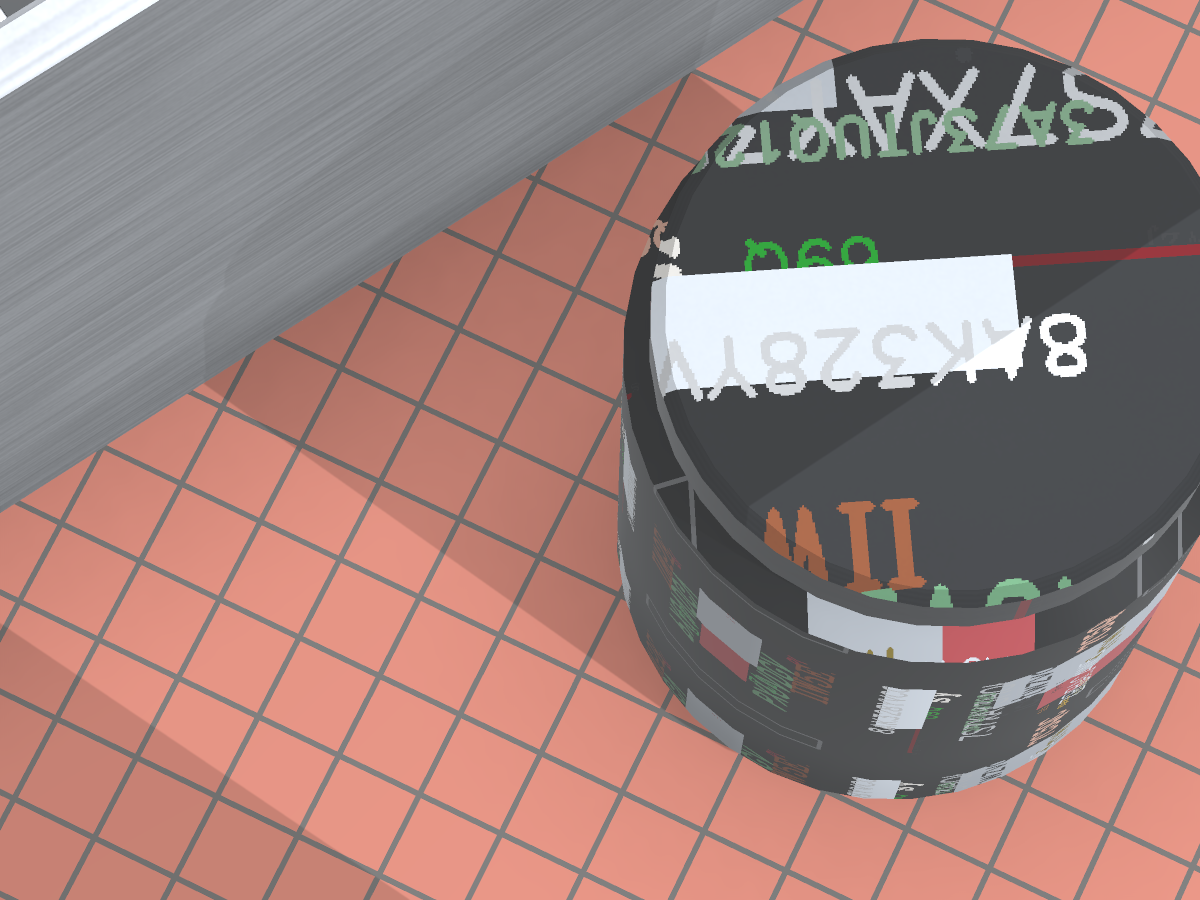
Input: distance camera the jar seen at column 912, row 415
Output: Close to 22.3 in.
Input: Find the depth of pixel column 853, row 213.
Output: Approximately 22.6 in.
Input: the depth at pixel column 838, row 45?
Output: About 28.2 in from the camera.
